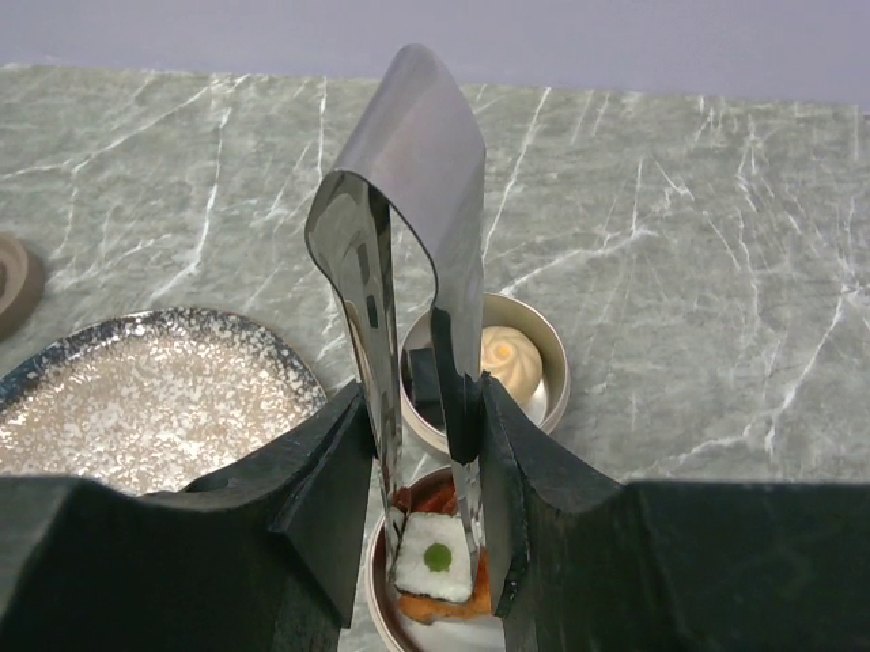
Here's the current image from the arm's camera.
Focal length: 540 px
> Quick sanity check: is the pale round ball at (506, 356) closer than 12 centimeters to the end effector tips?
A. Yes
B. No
B.
